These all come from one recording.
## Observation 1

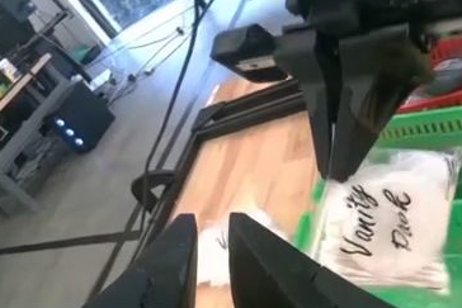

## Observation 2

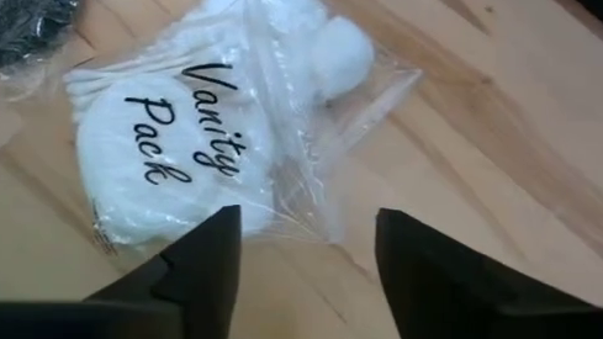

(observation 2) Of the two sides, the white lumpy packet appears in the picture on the left.
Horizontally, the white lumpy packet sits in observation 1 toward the right.
